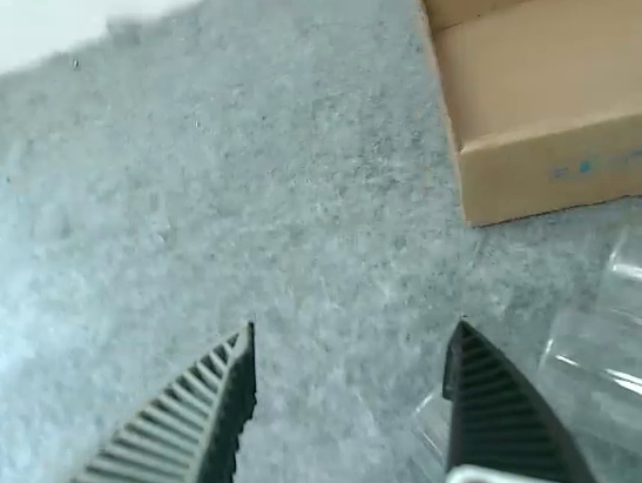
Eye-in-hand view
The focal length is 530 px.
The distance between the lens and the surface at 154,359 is 25 centimeters.
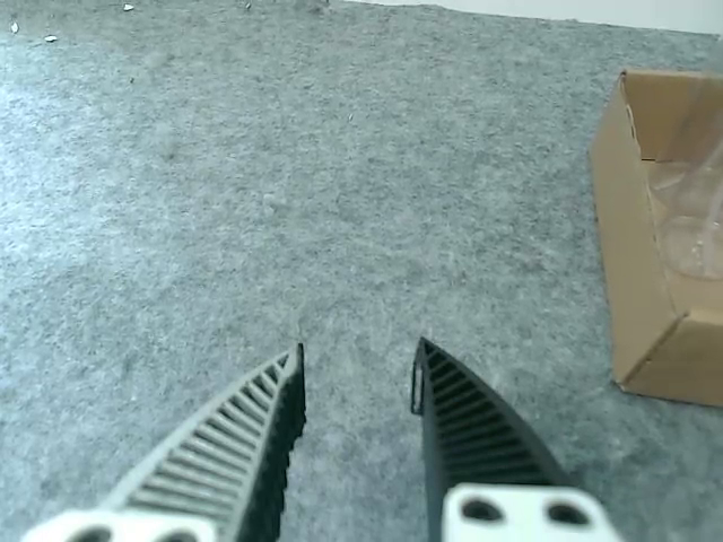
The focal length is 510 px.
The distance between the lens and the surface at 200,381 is 23 centimeters.
